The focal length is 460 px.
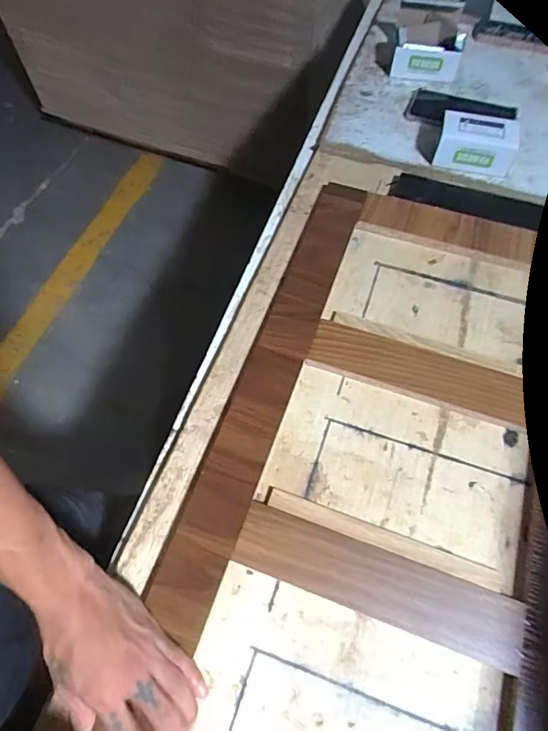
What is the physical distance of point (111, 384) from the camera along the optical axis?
58.58 inches

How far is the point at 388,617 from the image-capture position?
1.354ft

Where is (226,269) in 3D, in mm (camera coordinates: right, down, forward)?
(-174, -355, 1687)

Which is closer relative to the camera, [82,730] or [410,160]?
[82,730]

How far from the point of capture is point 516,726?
0.38 m

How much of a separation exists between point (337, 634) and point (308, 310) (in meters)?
0.35

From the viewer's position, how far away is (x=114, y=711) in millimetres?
349

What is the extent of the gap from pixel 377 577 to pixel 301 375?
0.740 ft

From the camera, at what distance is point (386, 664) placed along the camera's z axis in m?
0.41

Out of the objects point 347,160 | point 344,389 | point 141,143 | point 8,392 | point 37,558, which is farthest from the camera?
point 141,143

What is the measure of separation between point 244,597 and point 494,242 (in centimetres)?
54.2

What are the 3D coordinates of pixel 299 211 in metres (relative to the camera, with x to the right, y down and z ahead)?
(0.037, -0.224, 0.662)

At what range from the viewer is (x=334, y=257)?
59.7cm

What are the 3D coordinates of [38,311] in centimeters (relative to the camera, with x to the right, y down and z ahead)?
(-83.7, -19.1, 162.0)

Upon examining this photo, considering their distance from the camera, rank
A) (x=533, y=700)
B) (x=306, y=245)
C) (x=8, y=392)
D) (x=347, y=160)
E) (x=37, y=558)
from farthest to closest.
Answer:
(x=8, y=392) > (x=347, y=160) > (x=306, y=245) > (x=533, y=700) > (x=37, y=558)

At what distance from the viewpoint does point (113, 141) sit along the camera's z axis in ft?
6.02

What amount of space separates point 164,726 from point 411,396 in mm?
385

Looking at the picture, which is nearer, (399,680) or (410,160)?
(399,680)

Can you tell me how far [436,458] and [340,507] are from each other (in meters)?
0.12

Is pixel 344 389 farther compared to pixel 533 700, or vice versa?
pixel 344 389

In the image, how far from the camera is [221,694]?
0.40m

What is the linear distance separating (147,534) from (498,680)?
13.74 inches

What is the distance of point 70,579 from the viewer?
0.36 metres
